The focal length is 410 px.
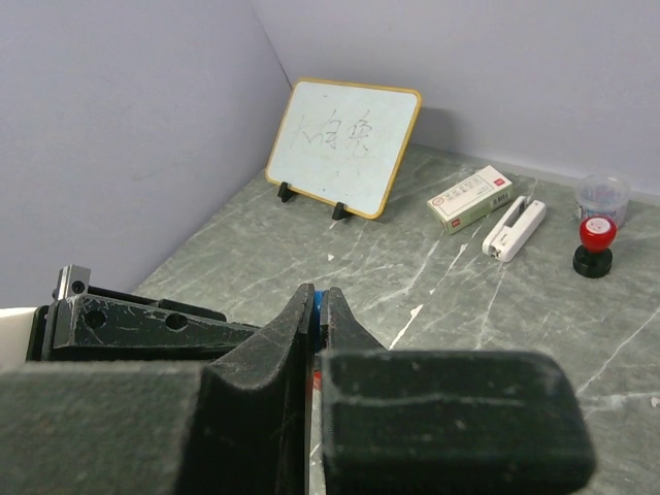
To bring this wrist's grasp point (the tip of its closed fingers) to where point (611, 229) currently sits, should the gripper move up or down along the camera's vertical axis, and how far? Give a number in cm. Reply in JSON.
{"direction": "up", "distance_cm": 3.4}

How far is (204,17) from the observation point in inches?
28.90

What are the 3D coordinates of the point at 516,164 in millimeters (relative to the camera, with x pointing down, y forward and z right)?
(-132, 662, 293)

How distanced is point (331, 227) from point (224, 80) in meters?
0.377

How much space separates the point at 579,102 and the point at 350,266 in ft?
1.265

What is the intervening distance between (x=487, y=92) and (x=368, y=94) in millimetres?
191

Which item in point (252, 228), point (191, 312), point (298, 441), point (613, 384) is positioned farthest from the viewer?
point (252, 228)

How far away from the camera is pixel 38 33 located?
1.895ft

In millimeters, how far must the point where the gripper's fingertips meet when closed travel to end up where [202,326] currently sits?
73

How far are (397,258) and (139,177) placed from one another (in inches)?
19.48

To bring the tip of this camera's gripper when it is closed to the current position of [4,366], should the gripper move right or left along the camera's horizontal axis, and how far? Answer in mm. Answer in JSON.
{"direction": "left", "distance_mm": 129}

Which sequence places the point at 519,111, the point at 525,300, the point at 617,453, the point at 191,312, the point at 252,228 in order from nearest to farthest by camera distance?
the point at 191,312 → the point at 617,453 → the point at 525,300 → the point at 519,111 → the point at 252,228

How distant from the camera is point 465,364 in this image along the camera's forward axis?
0.034 metres

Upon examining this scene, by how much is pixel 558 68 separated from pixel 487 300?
31.0 cm

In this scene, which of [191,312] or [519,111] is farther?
[519,111]

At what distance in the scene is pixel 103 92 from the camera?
2.156ft

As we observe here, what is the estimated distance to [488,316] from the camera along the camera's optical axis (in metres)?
0.504

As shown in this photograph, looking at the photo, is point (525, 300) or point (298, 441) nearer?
point (298, 441)

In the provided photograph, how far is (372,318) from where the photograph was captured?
55.9cm

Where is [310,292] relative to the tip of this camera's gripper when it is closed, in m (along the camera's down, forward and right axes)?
(-0.001, -0.016, -0.006)

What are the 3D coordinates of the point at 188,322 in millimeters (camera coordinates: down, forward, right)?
(35, 185, -68)

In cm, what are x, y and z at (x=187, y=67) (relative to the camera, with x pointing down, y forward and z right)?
(-32.6, 74.1, -27.7)

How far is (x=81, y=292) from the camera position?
18.0 centimetres

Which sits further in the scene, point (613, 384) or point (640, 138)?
point (640, 138)

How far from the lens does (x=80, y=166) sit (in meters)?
0.669

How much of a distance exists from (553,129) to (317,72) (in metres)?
0.468

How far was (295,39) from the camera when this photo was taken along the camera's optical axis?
2.595 ft
